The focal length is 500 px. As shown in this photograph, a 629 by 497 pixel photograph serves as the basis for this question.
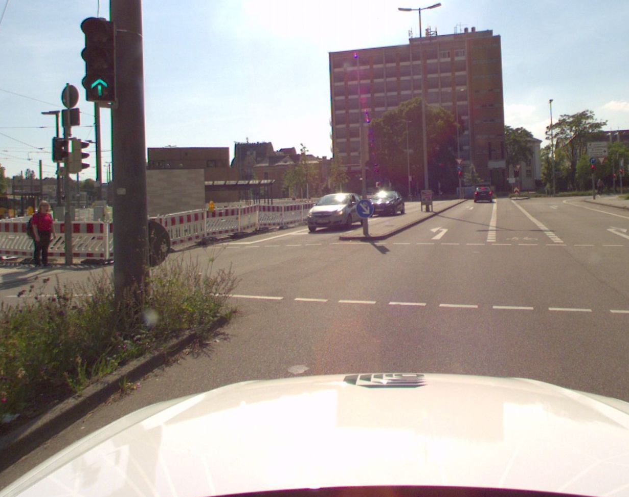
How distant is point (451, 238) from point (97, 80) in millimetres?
11633

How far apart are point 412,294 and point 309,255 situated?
518cm

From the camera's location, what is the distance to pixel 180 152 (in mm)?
59492

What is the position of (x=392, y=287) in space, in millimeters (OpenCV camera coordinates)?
(1255, 598, 7761)

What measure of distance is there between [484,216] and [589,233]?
10288 mm

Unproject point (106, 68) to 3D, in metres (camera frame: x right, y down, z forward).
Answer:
(-2.07, -1.80, 5.12)

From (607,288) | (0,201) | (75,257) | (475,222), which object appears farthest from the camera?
(0,201)

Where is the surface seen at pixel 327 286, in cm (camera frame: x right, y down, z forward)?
(25, 59, 811)

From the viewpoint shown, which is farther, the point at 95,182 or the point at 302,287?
the point at 95,182

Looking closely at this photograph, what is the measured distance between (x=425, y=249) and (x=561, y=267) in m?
3.89

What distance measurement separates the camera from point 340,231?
1895 cm

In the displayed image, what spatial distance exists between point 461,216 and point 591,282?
1821 centimetres

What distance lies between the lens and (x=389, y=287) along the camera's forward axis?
7.69m

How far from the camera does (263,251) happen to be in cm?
1375

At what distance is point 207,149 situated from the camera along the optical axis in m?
60.2

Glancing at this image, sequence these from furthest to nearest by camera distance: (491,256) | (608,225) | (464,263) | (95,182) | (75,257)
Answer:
(95,182) > (608,225) > (75,257) > (491,256) > (464,263)

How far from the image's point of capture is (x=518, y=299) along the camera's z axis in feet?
21.7

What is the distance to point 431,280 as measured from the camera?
8.20 metres

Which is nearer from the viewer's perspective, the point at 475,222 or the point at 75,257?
the point at 75,257

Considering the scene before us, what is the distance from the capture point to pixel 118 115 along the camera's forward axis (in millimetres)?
5266

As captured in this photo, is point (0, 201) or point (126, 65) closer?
point (126, 65)

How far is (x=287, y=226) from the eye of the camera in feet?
76.9

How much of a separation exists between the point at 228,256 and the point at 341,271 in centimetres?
438
